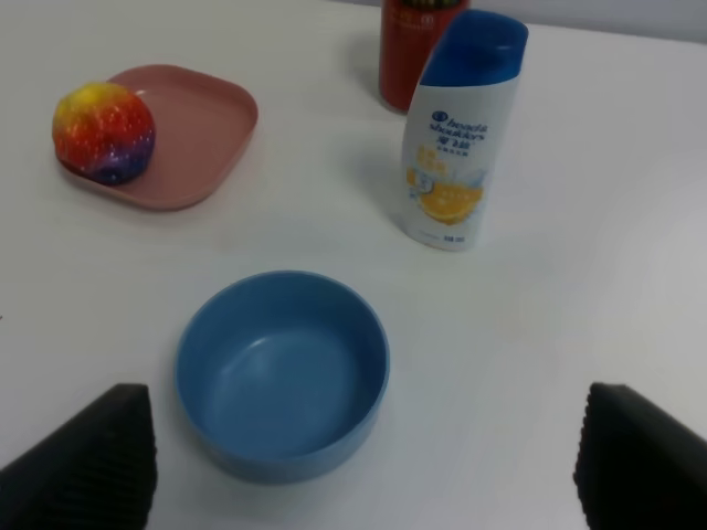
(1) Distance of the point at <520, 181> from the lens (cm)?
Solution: The distance from the camera to the point at <520, 181> is 51.4 cm.
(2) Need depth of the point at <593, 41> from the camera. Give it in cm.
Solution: Relative to the camera, the point at <593, 41> sits at a depth of 62.4 cm.
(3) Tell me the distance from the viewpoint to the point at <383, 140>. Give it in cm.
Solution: The z-distance from the camera to the point at <383, 140> is 53.5 cm.
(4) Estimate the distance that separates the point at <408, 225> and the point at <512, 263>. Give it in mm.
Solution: The distance from the point at <408, 225> to the point at <512, 263> is 76 mm.
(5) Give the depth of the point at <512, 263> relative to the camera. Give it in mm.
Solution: In camera coordinates, the point at <512, 263> has a depth of 467 mm.
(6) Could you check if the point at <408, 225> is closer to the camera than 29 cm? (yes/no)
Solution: No.
